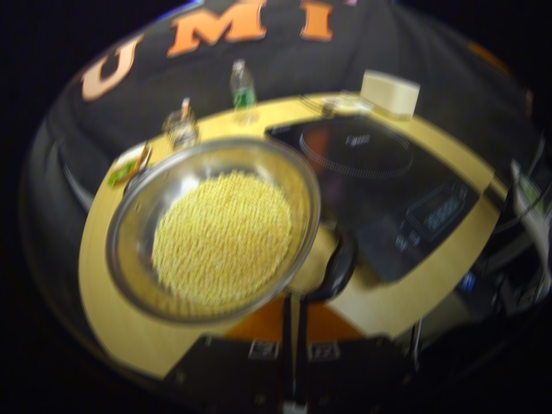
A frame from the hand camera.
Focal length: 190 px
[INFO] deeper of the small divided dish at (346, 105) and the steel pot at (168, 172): small divided dish
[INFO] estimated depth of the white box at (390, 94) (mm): 358
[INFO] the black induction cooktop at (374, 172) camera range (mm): 208
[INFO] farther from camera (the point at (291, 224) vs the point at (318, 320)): point at (291, 224)
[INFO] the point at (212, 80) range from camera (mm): 463
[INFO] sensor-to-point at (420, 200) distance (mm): 172
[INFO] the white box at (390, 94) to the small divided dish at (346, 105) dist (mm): 151
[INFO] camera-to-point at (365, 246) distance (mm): 153
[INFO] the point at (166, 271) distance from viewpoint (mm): 180
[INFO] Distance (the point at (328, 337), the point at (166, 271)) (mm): 195
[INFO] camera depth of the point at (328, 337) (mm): 69
